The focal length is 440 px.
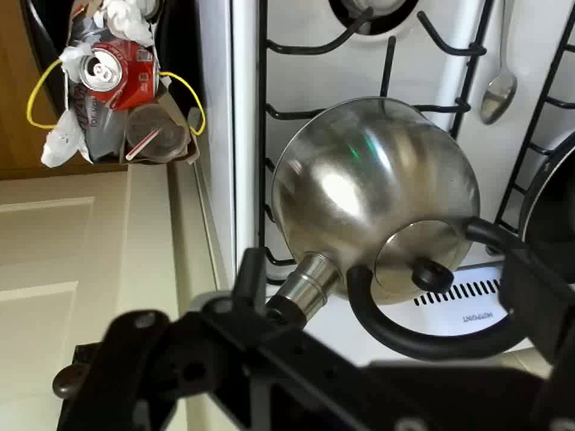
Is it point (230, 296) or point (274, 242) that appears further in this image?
point (274, 242)

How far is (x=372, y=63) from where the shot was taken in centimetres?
44.7

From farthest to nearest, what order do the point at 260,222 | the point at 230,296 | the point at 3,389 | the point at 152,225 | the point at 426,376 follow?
the point at 152,225
the point at 3,389
the point at 260,222
the point at 230,296
the point at 426,376

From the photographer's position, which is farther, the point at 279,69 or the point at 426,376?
the point at 279,69

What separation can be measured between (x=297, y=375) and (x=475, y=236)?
1.063 feet

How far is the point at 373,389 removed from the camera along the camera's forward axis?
0.077 metres

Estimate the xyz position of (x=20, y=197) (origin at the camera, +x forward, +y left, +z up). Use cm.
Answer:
(127.4, 76.1, 5.0)

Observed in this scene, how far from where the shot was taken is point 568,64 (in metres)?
0.486

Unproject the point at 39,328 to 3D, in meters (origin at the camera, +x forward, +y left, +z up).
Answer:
(0.836, 0.465, -0.212)

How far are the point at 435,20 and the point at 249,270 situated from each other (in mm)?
399

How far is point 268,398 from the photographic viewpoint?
9.8 cm

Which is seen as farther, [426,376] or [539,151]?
[539,151]

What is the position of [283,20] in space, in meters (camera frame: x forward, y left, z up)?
(0.406, 0.003, 0.180)

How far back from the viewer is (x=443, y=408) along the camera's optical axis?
83mm

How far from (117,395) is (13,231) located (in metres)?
1.235

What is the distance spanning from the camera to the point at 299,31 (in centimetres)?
41.4

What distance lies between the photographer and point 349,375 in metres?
0.084

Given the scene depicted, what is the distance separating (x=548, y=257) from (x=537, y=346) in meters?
0.481

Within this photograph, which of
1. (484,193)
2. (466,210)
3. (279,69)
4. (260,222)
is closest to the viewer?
(466,210)

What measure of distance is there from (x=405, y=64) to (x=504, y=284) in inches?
13.86

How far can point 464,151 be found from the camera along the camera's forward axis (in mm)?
514

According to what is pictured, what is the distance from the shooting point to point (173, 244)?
881mm

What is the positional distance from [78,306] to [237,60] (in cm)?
68.7
